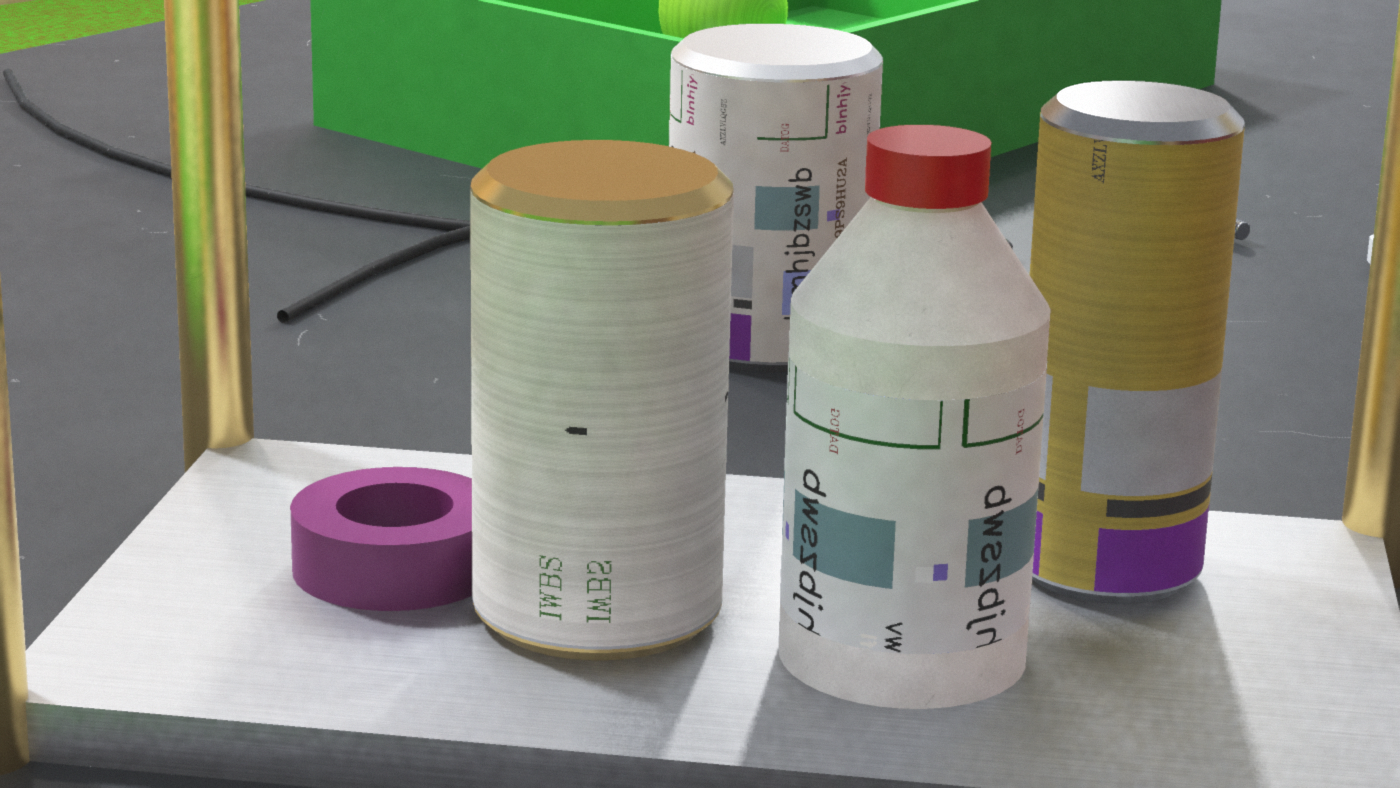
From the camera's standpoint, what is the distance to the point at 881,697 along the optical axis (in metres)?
0.676

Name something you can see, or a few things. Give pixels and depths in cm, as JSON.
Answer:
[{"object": "bottle", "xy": [913, 439], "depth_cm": 65.2}]

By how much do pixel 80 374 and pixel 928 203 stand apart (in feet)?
1.305

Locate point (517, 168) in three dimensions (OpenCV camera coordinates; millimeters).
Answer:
(-46, -56, 682)

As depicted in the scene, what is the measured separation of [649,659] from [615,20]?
759mm

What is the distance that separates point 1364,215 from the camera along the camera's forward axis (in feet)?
3.831

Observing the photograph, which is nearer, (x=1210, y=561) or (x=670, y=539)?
(x=670, y=539)

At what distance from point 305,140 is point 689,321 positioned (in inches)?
23.94

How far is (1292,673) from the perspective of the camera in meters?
0.700

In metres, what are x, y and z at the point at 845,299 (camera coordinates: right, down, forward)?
(0.035, -0.023, 0.654)

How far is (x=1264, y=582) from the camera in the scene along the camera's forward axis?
0.755m

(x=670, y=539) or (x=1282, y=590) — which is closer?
(x=670, y=539)

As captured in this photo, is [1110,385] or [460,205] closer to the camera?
[1110,385]

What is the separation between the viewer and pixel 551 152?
698mm

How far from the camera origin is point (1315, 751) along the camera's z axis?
2.163ft

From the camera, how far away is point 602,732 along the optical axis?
0.660 meters

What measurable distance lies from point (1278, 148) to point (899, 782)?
2.300 feet

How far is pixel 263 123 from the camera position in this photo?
1272 millimetres
